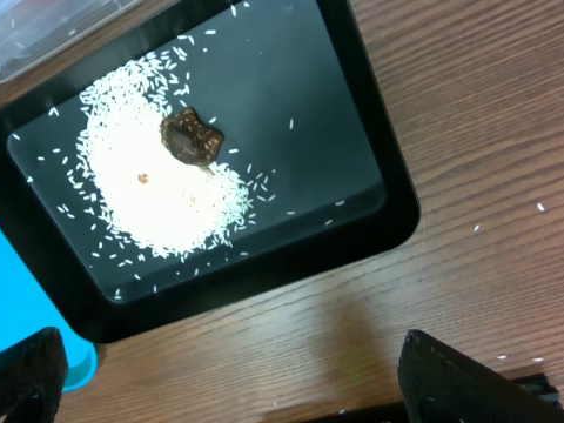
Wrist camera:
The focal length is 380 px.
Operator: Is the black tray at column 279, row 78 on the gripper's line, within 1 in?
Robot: Nope
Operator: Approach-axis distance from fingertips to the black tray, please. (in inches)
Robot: 7.6 in in the pointing direction.
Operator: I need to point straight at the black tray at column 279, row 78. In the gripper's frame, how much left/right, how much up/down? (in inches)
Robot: Go 1.2 in right and 1.8 in up.
